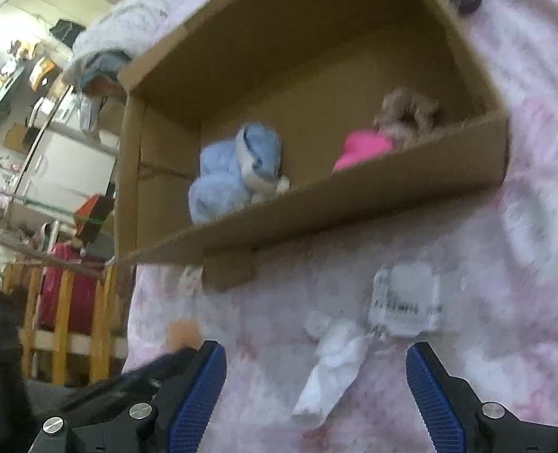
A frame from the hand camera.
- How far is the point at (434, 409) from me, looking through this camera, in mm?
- About 75 millimetres.
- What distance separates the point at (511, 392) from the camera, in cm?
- It's 10.8 centimetres away.
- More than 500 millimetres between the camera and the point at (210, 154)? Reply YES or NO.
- NO.
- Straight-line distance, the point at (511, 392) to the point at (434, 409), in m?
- Roughly 0.077 metres in a straight line.
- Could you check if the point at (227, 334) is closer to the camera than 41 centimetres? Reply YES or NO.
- YES.
